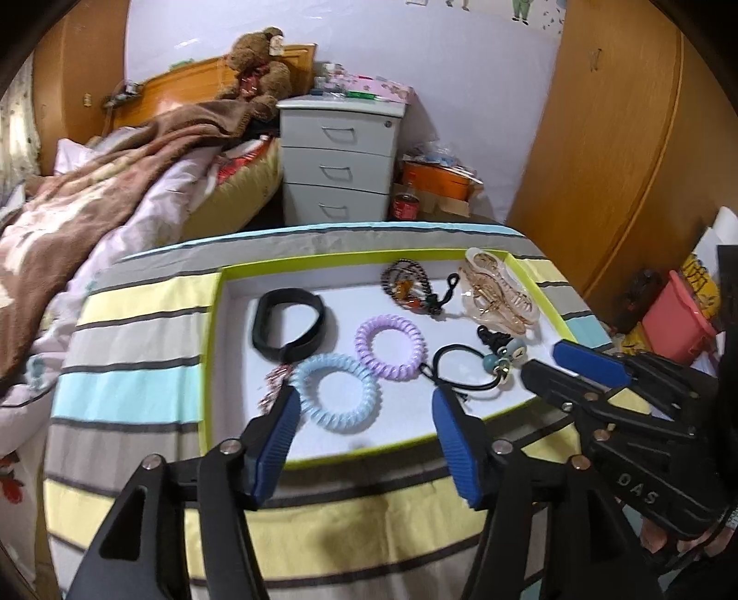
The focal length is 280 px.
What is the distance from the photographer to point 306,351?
189mm

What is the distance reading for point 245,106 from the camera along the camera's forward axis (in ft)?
2.522

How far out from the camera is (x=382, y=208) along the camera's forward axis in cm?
95.7

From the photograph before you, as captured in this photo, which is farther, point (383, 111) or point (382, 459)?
point (383, 111)

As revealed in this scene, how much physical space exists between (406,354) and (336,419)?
0.238ft

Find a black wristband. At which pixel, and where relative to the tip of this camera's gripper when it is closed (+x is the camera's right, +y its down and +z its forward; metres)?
[288, 323], offset (-0.059, -0.030, 0.083)

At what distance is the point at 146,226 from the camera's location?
15.61 inches

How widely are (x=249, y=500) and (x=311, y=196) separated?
1028mm

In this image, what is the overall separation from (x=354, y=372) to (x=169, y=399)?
0.444 ft

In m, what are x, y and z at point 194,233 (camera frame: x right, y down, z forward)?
(-0.416, -0.207, 0.585)

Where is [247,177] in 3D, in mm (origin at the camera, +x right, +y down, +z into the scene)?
(-359, -432, 743)

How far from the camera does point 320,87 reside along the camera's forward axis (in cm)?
84.9

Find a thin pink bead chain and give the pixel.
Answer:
(274,387)

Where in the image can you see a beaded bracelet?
(408, 288)

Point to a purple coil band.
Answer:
(389, 325)

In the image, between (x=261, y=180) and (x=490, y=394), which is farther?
(x=261, y=180)

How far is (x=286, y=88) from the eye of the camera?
2.600ft

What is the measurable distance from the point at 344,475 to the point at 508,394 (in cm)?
13.5

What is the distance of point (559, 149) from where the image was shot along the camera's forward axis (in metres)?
0.740

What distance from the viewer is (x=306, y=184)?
36.13 inches

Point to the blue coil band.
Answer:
(338, 424)
